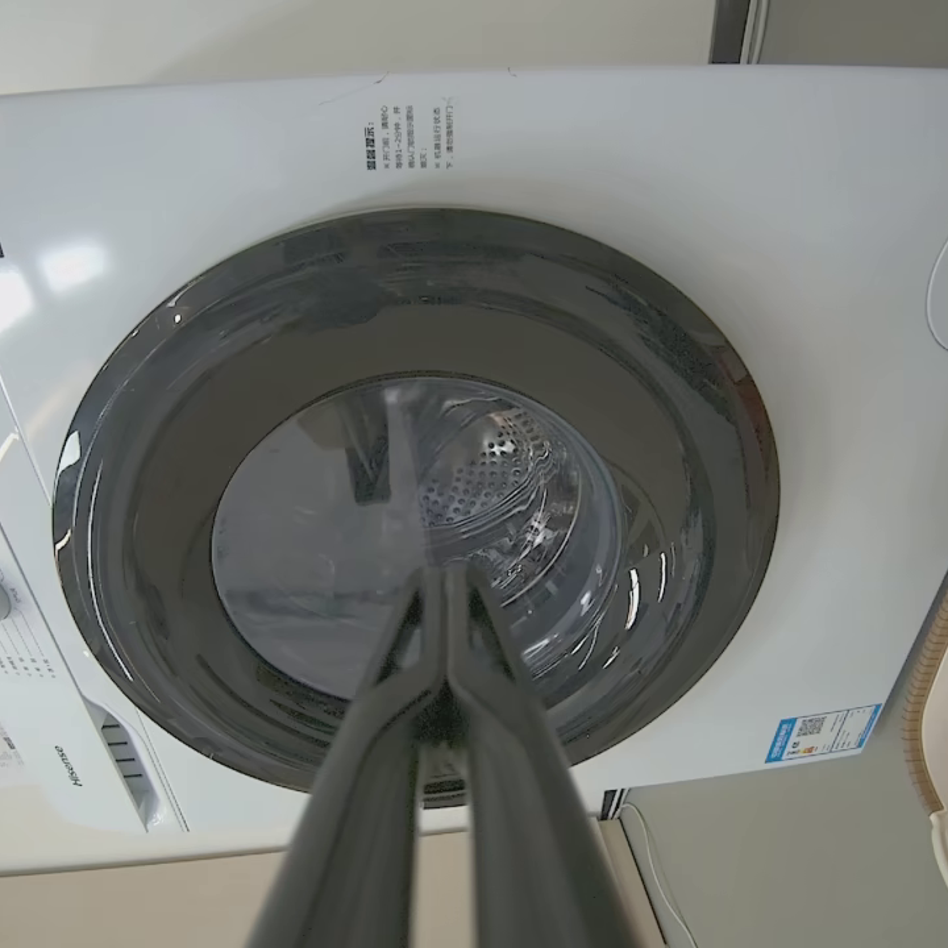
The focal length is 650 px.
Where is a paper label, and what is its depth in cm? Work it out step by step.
Pixel: (811, 735)
Opposite edges: (771, 742), (871, 726)
Span in the image = sqrt((871 - 771)**2 + (742 - 726)**2) = 101 px
Physical span ~ 9.6 cm
Distance from the camera = focal length * physical span / span in the image = 650 * 9.6 / 101 = 61.8 cm
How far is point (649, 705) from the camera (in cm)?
52.7
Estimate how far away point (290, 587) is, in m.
0.503
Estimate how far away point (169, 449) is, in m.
0.379
